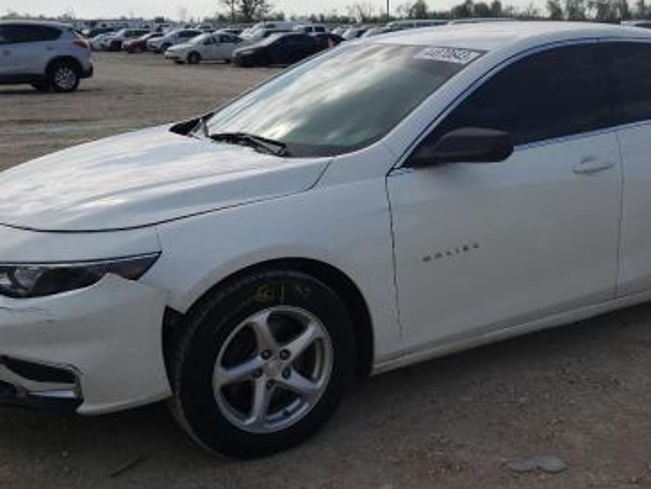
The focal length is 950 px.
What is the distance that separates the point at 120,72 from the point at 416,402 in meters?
32.7

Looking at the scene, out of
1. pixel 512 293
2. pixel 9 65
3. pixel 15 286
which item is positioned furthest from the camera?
pixel 9 65

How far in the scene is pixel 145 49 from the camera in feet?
188

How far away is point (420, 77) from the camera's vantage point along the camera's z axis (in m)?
4.29

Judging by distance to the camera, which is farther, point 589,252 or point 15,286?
point 589,252

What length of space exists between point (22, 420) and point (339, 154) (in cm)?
176

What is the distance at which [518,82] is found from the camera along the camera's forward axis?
170 inches

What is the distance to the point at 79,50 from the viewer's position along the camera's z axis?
23.2 meters

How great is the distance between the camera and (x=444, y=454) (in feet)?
12.2

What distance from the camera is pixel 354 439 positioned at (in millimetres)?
3865

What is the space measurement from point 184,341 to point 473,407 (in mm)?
1384

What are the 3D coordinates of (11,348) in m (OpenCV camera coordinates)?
(-1.10, 0.37, 3.42)

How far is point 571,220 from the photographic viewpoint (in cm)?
431

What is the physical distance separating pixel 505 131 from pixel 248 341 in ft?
4.98

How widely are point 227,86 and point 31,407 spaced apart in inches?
939

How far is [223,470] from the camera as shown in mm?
3640

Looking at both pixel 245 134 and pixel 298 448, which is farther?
pixel 245 134

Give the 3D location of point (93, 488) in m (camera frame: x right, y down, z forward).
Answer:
(-0.85, 0.90, 3.56)

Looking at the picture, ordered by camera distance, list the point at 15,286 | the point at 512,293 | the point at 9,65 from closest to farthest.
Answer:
the point at 15,286
the point at 512,293
the point at 9,65

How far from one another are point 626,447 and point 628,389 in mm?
585

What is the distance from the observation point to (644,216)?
458 centimetres

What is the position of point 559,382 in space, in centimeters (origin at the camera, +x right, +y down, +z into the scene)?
(109, 64, 434)

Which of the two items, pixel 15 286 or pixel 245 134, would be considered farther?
pixel 245 134
